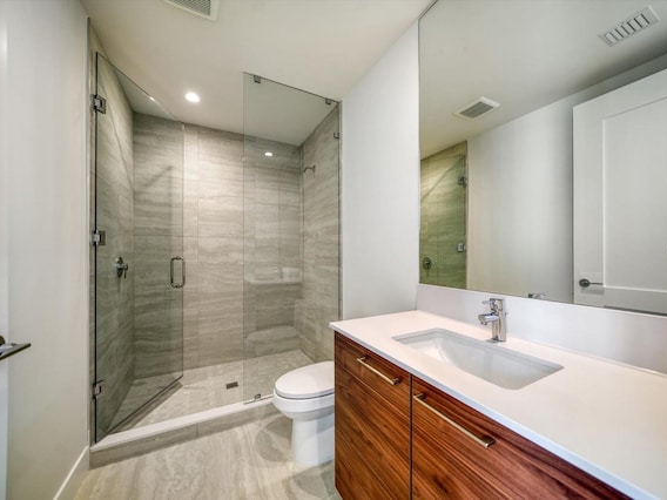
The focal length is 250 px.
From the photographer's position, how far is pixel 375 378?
0.95m

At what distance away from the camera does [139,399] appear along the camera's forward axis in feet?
6.85

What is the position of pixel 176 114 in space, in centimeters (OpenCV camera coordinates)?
(-157, -137, 256)

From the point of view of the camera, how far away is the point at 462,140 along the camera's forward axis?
1.35 metres

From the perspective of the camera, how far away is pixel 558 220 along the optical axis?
3.17ft

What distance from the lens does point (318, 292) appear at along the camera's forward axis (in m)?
2.49

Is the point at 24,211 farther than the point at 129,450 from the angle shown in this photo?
No

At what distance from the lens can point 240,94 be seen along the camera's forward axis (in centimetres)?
224

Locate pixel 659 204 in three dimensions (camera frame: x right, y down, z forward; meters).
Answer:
(0.95, -0.13, 0.74)

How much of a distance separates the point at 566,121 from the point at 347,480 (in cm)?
172

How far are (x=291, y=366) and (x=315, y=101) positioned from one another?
2433mm

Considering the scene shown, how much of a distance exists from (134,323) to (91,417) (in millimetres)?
1035

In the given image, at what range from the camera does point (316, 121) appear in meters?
2.46

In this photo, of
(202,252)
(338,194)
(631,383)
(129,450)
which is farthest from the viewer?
(202,252)

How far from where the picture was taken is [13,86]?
38.0 inches

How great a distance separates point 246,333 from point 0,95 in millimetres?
2142

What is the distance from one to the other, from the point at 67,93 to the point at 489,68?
2139 mm

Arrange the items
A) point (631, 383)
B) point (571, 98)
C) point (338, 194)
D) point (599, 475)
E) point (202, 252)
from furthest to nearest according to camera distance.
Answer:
point (202, 252) → point (338, 194) → point (571, 98) → point (631, 383) → point (599, 475)

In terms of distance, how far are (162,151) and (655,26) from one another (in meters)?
3.26

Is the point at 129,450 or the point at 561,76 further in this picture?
the point at 129,450

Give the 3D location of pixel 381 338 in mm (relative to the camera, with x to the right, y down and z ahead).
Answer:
(194, 359, 1034)

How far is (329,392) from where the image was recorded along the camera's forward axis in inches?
58.0
